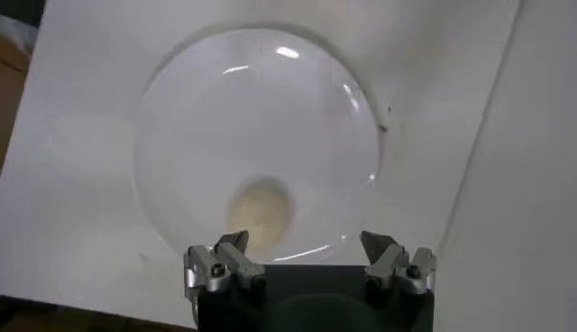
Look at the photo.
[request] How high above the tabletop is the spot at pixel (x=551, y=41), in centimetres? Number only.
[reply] 6.0
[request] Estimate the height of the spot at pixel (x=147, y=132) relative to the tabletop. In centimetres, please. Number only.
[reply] 2.0
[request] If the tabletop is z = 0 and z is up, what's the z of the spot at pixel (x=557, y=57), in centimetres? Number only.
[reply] 7.4
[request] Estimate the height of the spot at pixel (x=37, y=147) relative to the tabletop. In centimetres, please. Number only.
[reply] 0.0
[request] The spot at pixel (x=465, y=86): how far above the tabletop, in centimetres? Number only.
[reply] 0.0
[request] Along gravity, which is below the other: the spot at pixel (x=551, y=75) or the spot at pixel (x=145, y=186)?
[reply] spot at pixel (x=145, y=186)
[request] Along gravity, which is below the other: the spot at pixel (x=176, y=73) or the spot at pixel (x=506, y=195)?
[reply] spot at pixel (x=176, y=73)
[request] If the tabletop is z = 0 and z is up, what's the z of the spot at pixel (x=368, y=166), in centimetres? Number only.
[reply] 1.6
